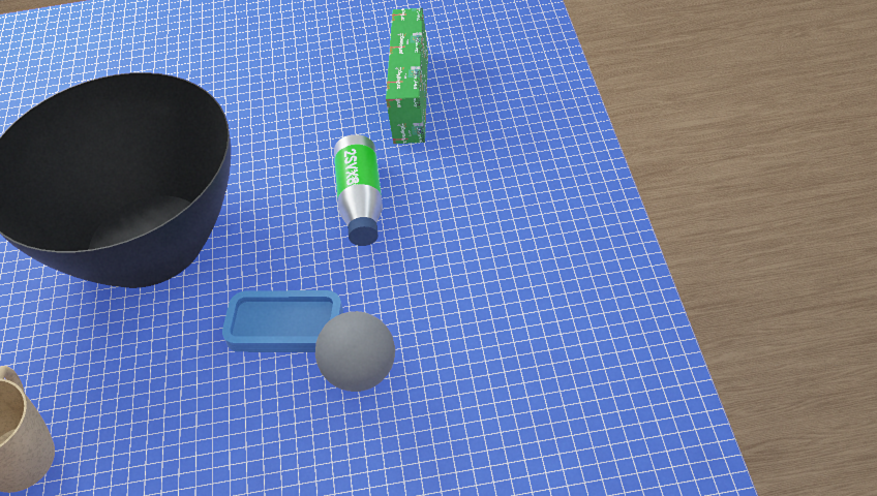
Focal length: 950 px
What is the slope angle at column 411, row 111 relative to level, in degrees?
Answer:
90
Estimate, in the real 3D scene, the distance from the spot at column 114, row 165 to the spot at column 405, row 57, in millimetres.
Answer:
338
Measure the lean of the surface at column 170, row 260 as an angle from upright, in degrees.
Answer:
26
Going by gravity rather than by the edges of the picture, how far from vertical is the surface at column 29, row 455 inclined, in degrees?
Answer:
4
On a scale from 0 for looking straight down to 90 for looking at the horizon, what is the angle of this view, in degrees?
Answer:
39
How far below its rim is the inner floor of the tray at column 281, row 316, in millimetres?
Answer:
8
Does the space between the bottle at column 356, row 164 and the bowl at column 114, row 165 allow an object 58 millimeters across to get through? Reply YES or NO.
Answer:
YES
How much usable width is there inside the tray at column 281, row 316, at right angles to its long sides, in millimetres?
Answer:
46
